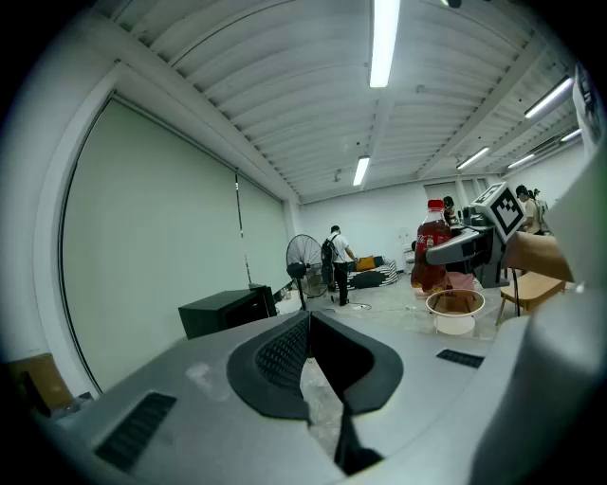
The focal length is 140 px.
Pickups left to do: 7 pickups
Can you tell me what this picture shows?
A wide-angle view from a gripper in a white-walled room, with another gripper by a red-capped bottle, a large fan, and several people in the background.
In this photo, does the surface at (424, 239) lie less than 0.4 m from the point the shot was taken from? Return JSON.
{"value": true}
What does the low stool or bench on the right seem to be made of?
Wood
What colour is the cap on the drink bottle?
Red
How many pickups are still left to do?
7 pickups
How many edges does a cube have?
12 edges
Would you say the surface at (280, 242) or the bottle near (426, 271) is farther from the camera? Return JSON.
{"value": "surface at (280, 242)"}
